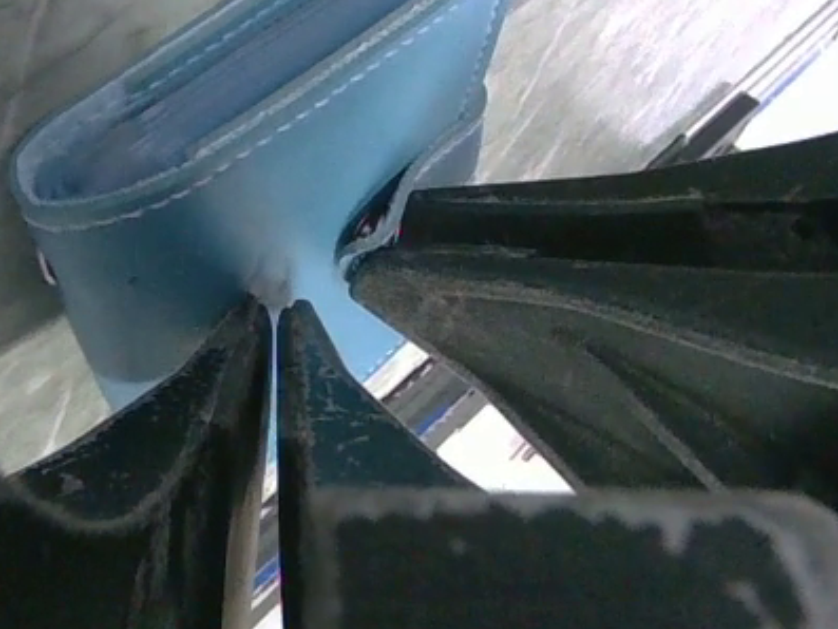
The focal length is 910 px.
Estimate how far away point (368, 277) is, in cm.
15.2
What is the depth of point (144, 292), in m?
0.116
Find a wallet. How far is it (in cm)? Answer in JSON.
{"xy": [220, 176], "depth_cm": 10.8}
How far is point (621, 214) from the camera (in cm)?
13.6
